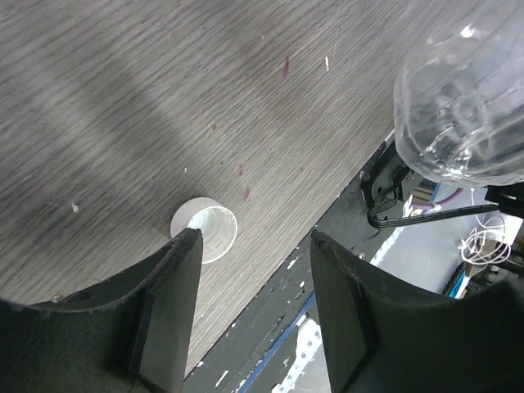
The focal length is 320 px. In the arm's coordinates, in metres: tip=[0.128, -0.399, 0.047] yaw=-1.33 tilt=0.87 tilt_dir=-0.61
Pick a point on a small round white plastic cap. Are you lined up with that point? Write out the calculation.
Small round white plastic cap: at (205, 214)
Going straight down, the gripper lands at: (227, 222)
Offset right in the picture: about -0.009 m
Offset up in the picture: about 0.005 m
Picture right, in the arm's axes = (cos(yaw), sin(yaw)) = (cos(-1.33), sin(-1.33)) = (0.238, -0.971)
Picture up, in the arm's axes = (-sin(yaw), cos(yaw)) = (0.971, 0.238)
Move = offset right * picture right + offset up * picture up = -0.009 * (0.238, -0.971) + 0.005 * (0.971, 0.238) = (0.003, 0.010) m
New position = tip + move = (0.128, -0.399) + (0.003, 0.010) = (0.131, -0.389) m
Length of the move = sqrt(0.003^2 + 0.010^2) = 0.010 m
Lined up (within 0.02 m)? 0.010 < 0.02, so yes
